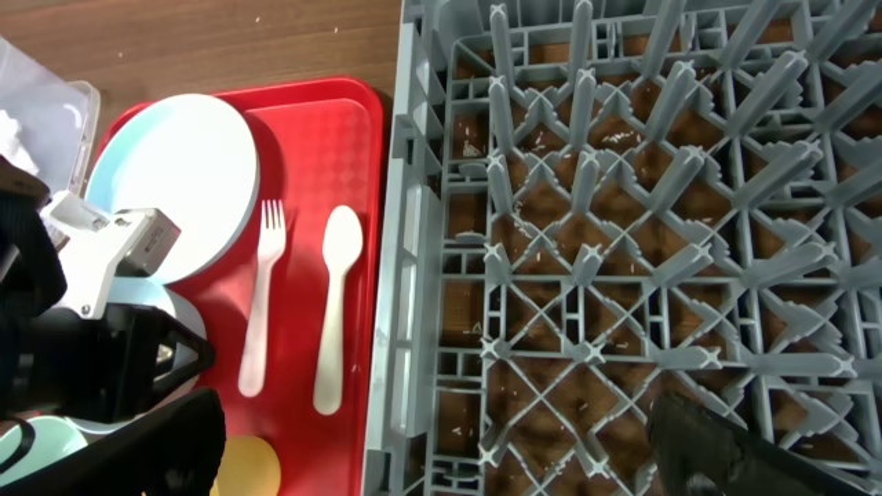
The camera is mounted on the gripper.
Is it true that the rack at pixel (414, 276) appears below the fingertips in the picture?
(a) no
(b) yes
a
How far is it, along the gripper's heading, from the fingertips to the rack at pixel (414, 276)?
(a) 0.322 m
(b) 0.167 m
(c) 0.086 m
b
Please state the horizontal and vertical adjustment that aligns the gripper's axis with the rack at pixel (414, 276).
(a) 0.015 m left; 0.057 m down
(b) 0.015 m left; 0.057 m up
a
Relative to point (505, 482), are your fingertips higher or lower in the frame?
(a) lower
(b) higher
b
